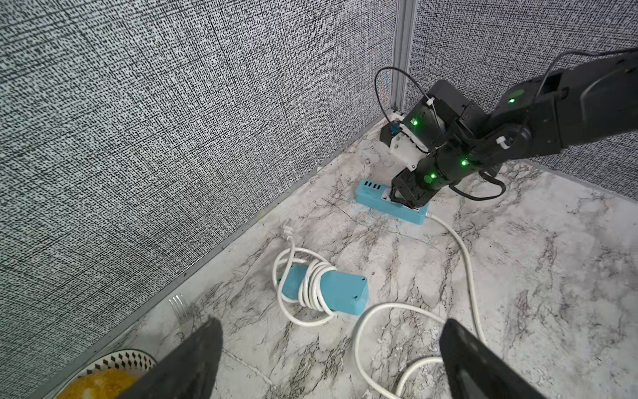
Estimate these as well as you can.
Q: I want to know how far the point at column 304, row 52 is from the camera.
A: 46.5 cm
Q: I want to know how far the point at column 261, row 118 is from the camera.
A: 47.0 cm
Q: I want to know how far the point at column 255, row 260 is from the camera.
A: 46.3 cm
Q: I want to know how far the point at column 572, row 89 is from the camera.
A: 20.9 cm
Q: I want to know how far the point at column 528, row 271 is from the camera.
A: 39.0 cm
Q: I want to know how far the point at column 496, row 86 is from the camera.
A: 54.8 cm
